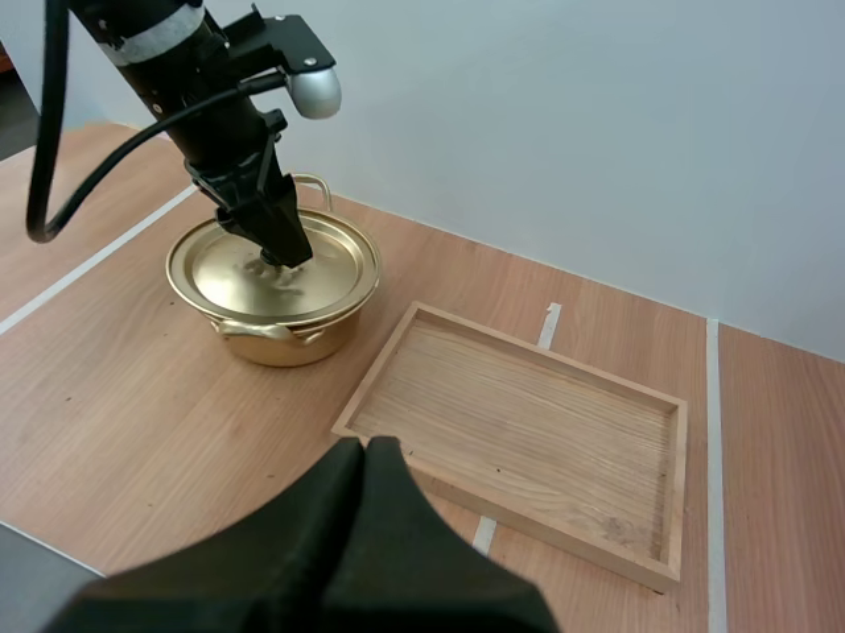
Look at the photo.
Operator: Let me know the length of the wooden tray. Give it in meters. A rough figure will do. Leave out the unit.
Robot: 0.26
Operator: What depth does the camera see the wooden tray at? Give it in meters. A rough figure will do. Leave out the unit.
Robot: 0.40
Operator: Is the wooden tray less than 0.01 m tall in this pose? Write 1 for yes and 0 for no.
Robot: 0
